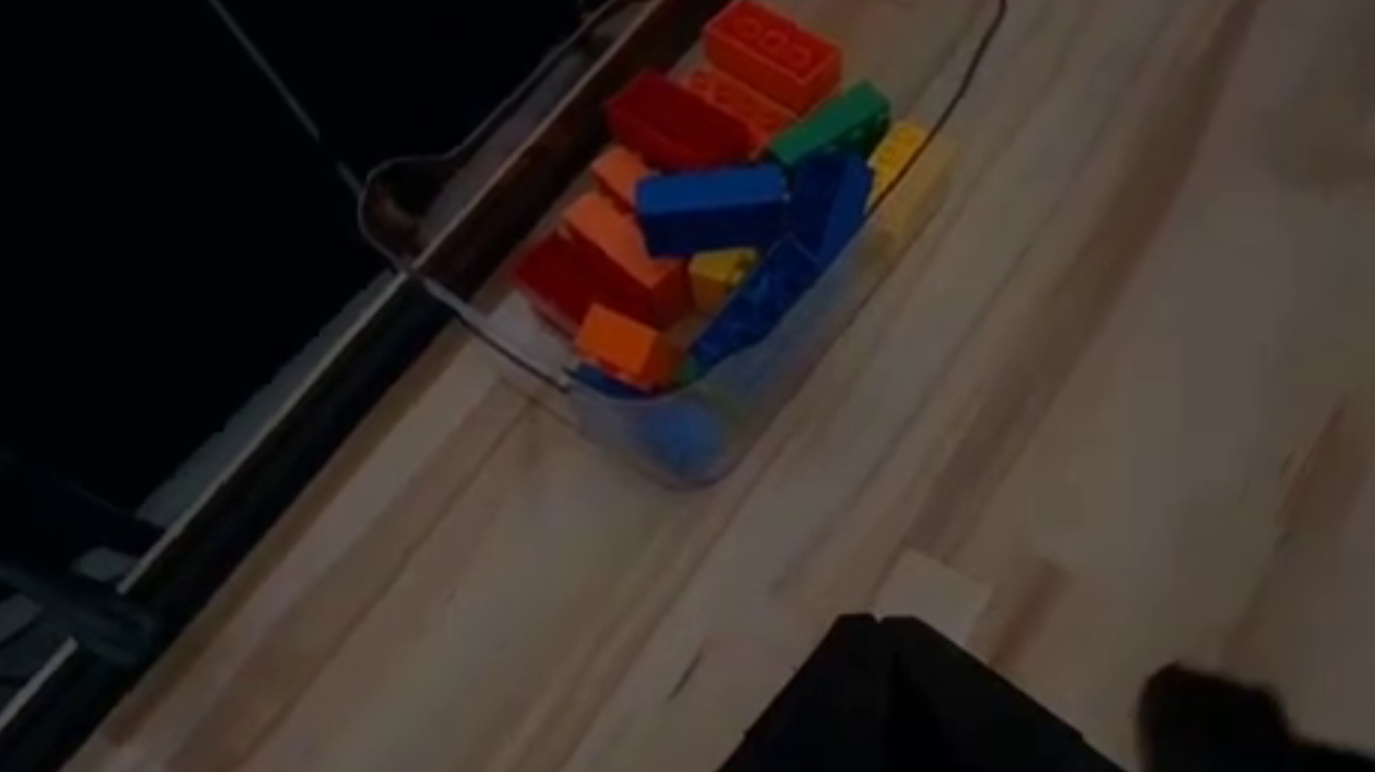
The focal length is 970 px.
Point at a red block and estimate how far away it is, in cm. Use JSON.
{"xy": [759, 46], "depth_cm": 50.6}
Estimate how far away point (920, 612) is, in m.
0.422
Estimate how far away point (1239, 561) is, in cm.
42.3
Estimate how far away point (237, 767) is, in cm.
41.0
